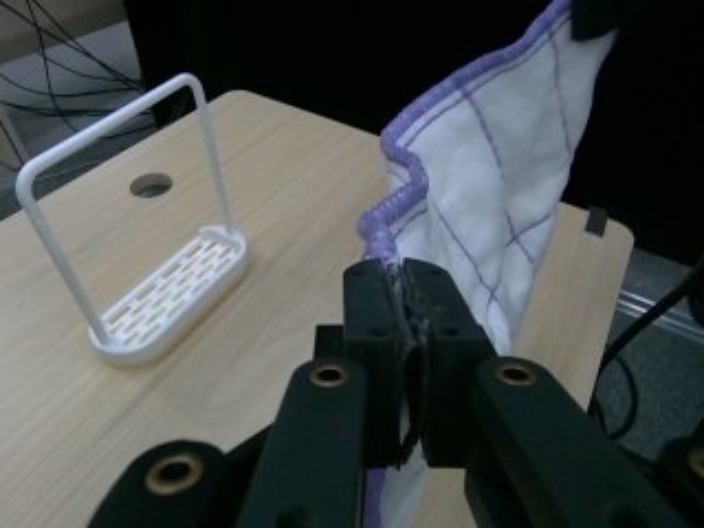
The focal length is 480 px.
I'd like to know the distance between point column 359, row 408 and point column 119, row 350. Measure in cm. No need to be exact.
Answer:
37 centimeters
Find the depth of point column 36, row 168. Measure in cm. No need to be exact.
Answer:
27 centimeters
Give me the direct distance from point column 166, row 161 to point column 542, row 309. Measure in cm. No need to be exact.
Answer:
47 centimeters
